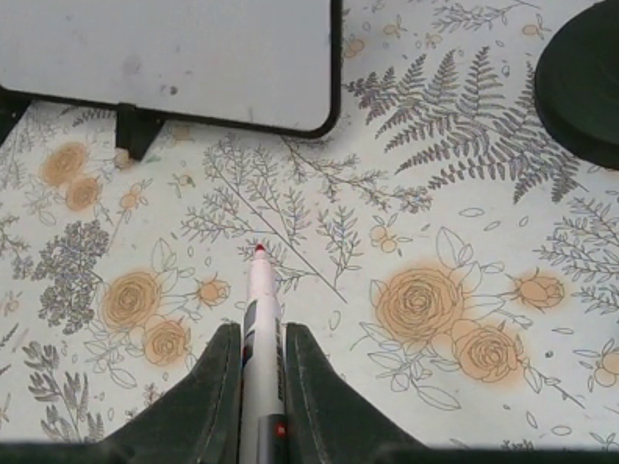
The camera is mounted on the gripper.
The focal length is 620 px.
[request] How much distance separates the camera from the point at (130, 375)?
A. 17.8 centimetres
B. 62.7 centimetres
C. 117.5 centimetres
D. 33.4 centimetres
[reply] D
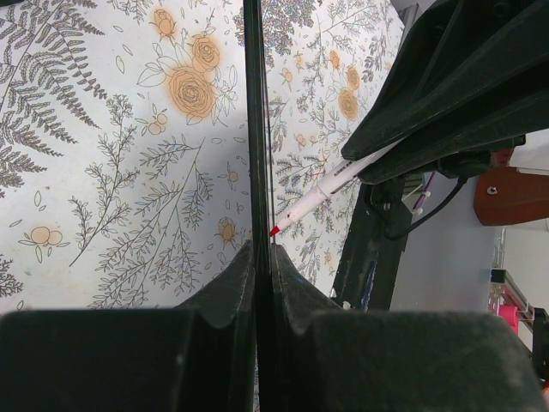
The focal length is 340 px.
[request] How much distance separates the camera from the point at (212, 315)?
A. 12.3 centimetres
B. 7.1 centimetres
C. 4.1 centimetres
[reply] B
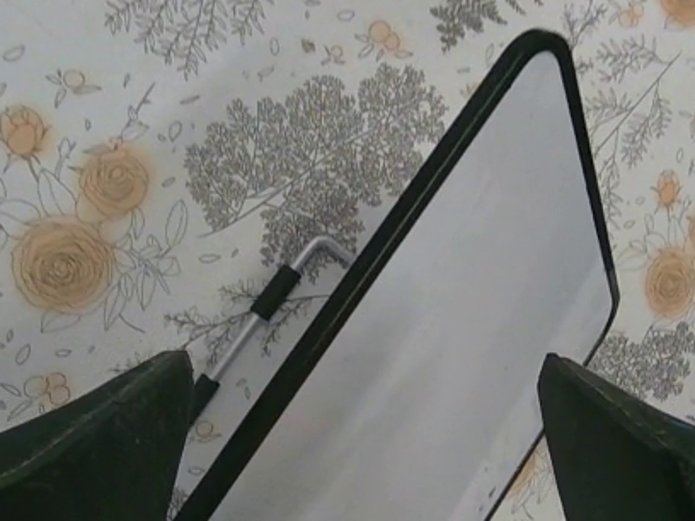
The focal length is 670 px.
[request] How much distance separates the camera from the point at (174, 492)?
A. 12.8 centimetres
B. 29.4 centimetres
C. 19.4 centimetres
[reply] B
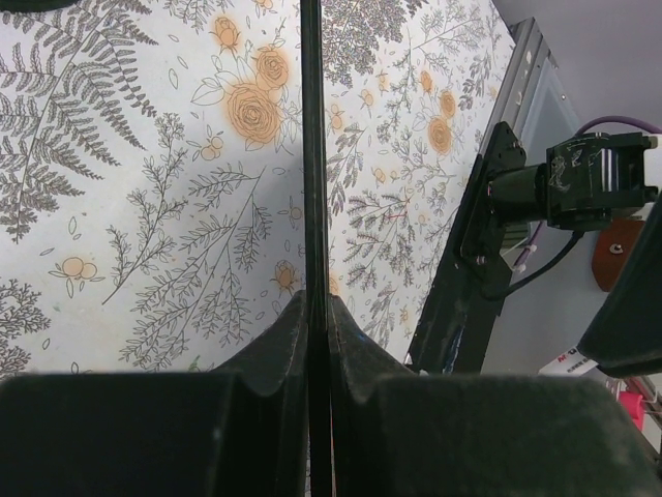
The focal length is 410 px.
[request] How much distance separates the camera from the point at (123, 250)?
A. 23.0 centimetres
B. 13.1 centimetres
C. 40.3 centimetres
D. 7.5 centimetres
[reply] A
